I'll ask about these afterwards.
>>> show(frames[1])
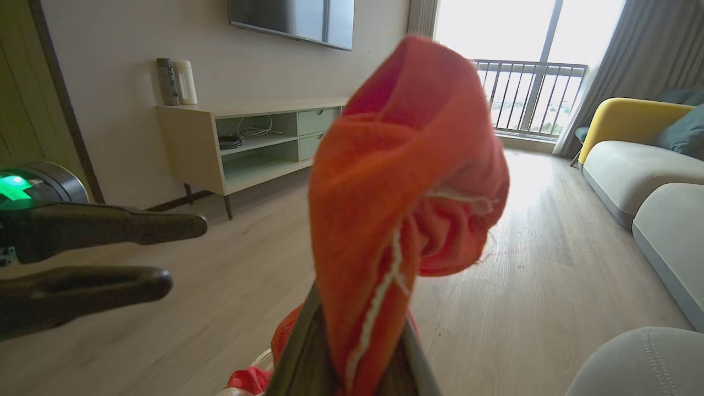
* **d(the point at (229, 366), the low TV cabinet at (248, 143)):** 1.03 metres
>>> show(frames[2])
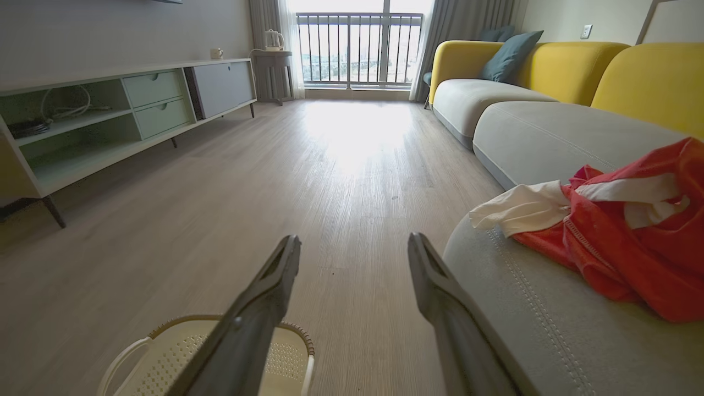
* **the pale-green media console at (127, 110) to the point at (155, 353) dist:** 1.25 metres
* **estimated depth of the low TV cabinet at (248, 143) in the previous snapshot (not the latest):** 1.39 metres
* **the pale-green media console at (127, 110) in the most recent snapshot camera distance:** 1.24 metres
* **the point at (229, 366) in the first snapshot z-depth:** 0.67 metres
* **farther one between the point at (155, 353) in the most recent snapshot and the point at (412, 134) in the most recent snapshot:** the point at (412, 134) in the most recent snapshot
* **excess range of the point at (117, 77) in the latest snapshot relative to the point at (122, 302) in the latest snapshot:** 0.46 metres
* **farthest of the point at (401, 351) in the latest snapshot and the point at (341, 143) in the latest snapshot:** the point at (341, 143) in the latest snapshot
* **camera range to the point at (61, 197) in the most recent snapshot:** 1.23 metres
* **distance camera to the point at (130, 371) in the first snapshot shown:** 0.64 metres
